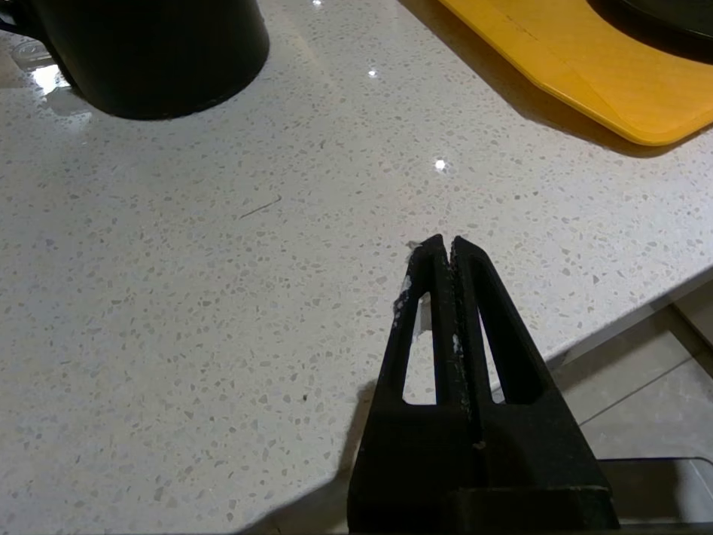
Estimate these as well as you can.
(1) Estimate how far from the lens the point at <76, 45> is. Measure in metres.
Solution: ~0.302 m
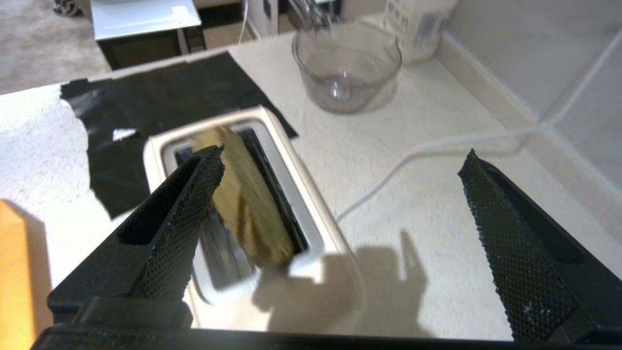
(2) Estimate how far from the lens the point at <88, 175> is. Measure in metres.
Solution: ~0.436 m
